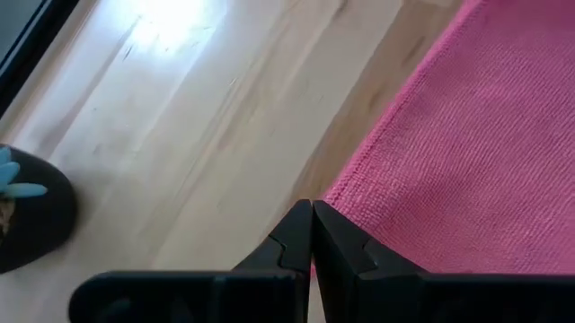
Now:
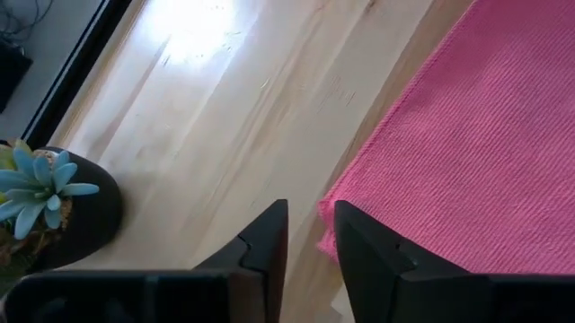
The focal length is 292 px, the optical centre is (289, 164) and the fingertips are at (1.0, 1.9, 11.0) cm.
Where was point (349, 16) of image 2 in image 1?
[319, 18]
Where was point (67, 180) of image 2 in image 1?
[9, 180]
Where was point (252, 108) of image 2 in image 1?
[219, 107]
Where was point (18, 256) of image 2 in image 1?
out of view
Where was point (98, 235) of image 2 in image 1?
[47, 239]
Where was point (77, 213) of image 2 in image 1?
[21, 216]
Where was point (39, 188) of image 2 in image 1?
out of view
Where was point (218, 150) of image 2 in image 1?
[182, 149]
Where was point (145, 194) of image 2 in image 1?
[101, 194]
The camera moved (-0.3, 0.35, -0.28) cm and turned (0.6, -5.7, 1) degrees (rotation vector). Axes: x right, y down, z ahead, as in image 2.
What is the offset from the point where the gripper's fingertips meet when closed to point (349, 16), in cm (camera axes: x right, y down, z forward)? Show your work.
Match in image 1: (319, 18)
Lens distortion: small
Without the rotation = (319, 18) rotated by (-0.6, 5.7, -1) degrees = (346, 19)
Shift in x = 346 - 349 = -3 px, too small to triangulate
Depth by eye ≈ 22.8 cm
Right of the camera = (x - centre x) * depth / focal length = (349 - 289) * 22.8 / 292 = 4.7 cm
Down from the camera = (y - centre y) * depth / focal length = (16 - 164) * 22.8 / 292 = -11.6 cm
From the fingertips = (right, down, depth) - fingertips = (4.7, -11.6, 22.8) - (1.0, 1.9, 11.0) = (3.7, -13.5, 11.8) cm
Between the fingers? no
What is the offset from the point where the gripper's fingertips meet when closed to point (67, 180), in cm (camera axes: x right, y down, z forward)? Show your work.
Match in image 1: (9, 180)
Lens distortion: small
Without the rotation = (9, 180) rotated by (-0.6, 5.7, -1) degrees = (60, 186)
Shift in x = 60 - 67 = -7 px, too small to triangulate
Depth by eye ≈ 18.4 cm
Right of the camera ≈ -14.2 cm
Down from the camera ≈ 1.1 cm
From the fingertips = (right, down, depth) - fingertips = (-14.2, 1.1, 18.4) - (1.0, 1.9, 11.0) = (-15.2, -0.8, 7.4) cm
Between the fingers? no
